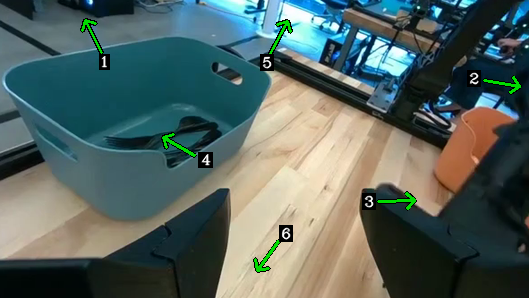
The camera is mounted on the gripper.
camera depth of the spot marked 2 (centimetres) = 26.5
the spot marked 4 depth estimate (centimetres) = 43.0
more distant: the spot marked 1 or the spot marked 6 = spot marked 1
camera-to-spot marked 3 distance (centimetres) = 46.8
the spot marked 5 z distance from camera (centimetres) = 397.3
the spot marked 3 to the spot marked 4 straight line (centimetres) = 40.9
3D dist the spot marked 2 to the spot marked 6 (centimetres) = 31.4
